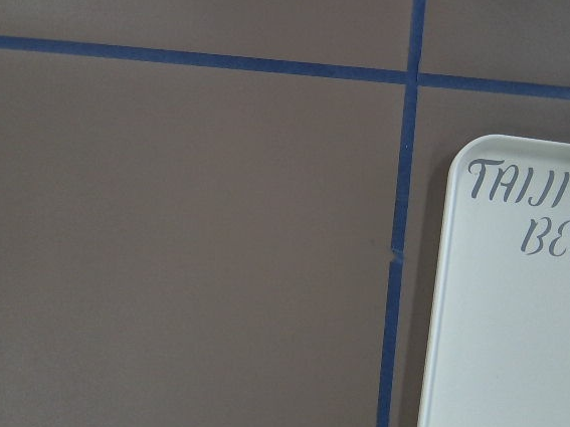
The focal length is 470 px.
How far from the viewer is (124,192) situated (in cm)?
35.5

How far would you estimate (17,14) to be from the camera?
1.152ft

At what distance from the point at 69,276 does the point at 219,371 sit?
0.135 m

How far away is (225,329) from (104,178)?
0.148 meters

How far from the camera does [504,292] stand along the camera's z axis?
1.177 ft

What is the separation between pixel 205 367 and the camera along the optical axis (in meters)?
0.358

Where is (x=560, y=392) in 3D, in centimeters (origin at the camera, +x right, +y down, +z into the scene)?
(21.1, 13.7, 36.0)

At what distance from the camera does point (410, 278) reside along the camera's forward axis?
35.9 cm

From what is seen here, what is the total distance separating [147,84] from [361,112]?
6.48 inches

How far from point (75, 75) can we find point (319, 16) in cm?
19.1

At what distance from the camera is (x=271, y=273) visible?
35.8cm

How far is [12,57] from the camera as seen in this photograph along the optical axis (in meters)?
0.351

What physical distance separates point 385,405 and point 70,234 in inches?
10.76

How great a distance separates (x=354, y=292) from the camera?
359 millimetres

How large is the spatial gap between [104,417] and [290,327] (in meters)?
0.158

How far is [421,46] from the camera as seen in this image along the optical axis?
14.08 inches

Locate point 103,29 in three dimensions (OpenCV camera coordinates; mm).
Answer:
(-139, -140, 353)

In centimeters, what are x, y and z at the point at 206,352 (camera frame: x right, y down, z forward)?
(-6.0, 10.6, 35.8)
